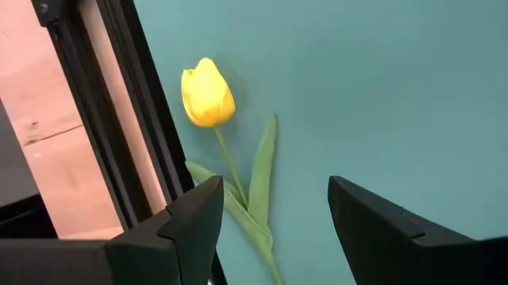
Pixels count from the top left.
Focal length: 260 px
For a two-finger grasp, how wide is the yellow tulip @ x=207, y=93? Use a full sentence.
For the yellow tulip @ x=207, y=93, the width is 39 mm.
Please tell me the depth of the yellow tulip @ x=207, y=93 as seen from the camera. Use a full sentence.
The yellow tulip @ x=207, y=93 lies at roughly 197 mm from the camera.
